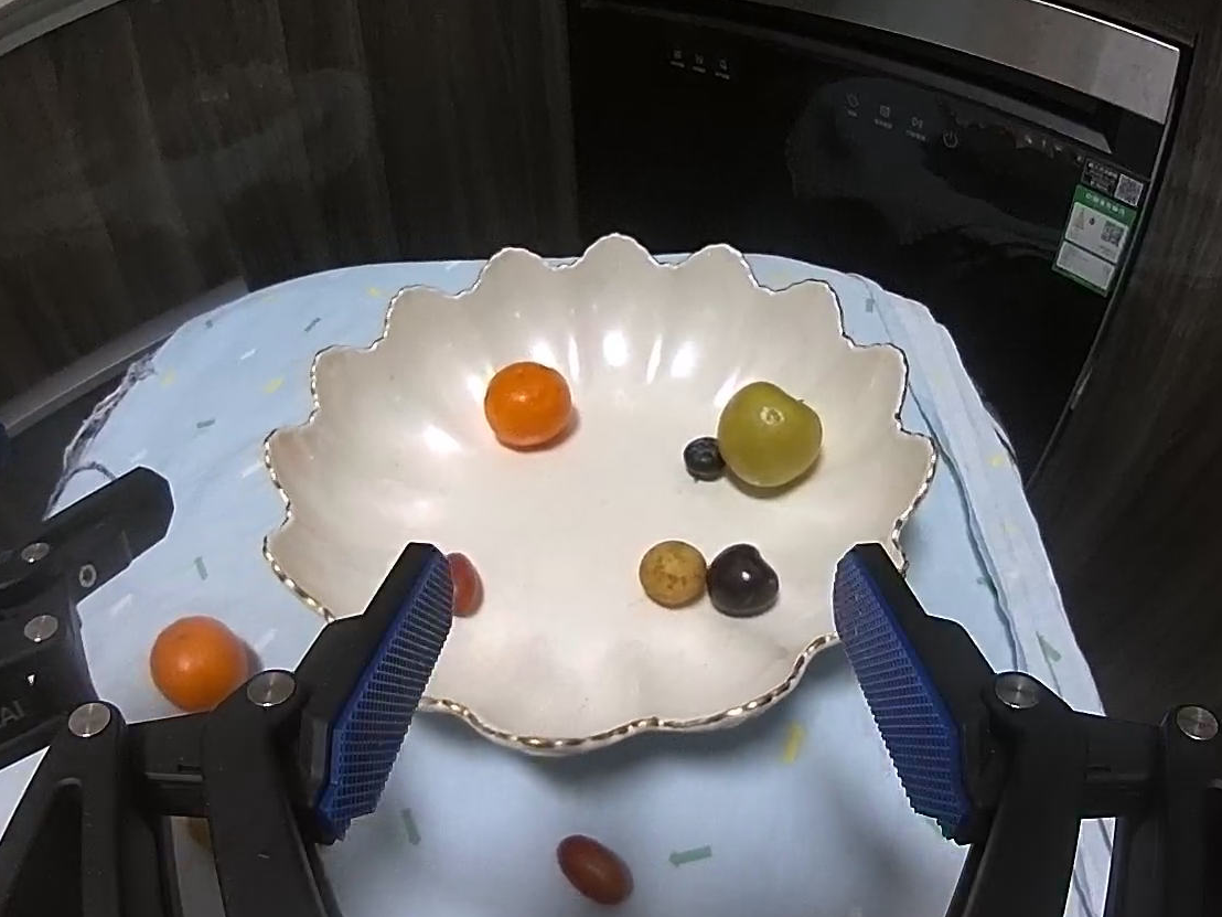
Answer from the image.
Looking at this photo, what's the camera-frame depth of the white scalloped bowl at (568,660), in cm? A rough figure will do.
Roughly 25 cm from the viewpoint.
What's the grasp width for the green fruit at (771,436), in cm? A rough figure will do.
I'd estimate 5 cm.
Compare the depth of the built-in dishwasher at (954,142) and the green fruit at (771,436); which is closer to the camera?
The green fruit is closer.
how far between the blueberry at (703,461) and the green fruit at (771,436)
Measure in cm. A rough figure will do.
That's roughly 4 cm.
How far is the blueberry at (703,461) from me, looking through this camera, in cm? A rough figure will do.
Roughly 32 cm.
